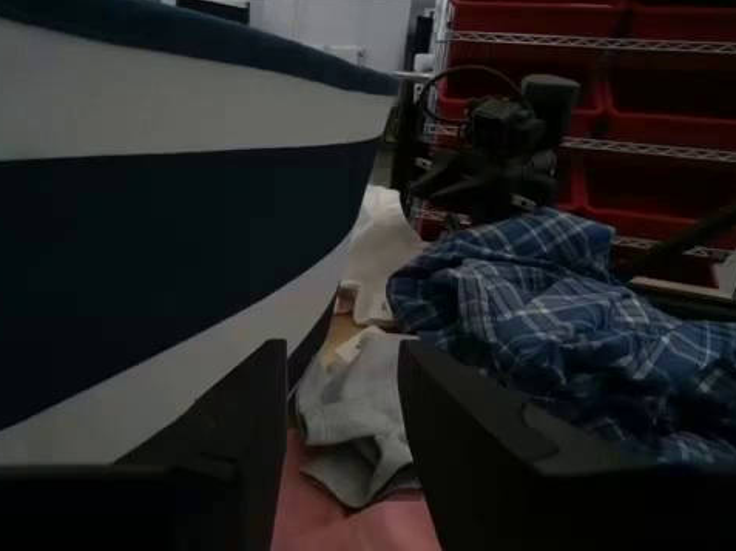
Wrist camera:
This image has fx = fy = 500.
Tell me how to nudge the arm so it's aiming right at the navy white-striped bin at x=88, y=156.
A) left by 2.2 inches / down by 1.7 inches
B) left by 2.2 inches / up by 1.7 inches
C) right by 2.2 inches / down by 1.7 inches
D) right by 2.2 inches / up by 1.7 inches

B

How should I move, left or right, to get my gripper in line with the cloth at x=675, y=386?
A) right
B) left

A

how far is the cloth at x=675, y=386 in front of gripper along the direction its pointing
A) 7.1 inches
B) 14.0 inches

A

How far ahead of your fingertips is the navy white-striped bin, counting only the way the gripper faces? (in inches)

0.6 inches

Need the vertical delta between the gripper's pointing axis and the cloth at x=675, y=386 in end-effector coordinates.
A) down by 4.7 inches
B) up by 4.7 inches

A

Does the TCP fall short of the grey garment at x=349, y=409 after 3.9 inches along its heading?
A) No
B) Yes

B

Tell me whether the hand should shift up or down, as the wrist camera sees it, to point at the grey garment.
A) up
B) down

B

